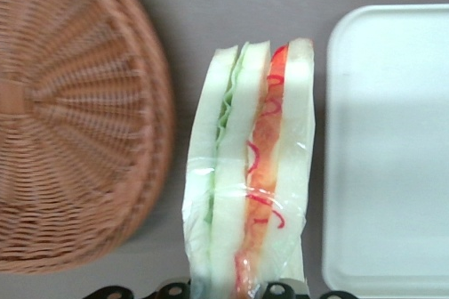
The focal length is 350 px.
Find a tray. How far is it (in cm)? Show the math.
Location: (444, 157)
Opposite edges: (436, 4), (436, 298)
Span in pixels = 298 - 4 = 294 px
True span ≈ 27.2 cm
Depth = focal length * true span / span in pixels = 350 * 27.2 / 294 = 32.4 cm
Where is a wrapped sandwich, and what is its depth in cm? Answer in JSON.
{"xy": [253, 192], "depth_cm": 12.4}
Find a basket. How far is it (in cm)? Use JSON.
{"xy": [62, 111], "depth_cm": 29.0}
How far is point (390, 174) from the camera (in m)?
0.309
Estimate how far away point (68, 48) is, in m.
0.274
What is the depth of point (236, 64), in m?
0.161
